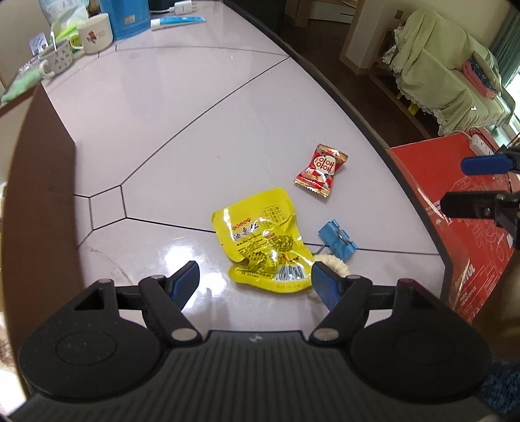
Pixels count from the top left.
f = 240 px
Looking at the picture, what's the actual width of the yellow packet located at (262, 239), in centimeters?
7.3 cm
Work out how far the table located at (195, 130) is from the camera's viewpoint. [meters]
0.298 m
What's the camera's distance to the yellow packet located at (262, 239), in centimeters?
22.2 cm
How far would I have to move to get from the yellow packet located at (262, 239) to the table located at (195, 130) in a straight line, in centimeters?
17.2 cm
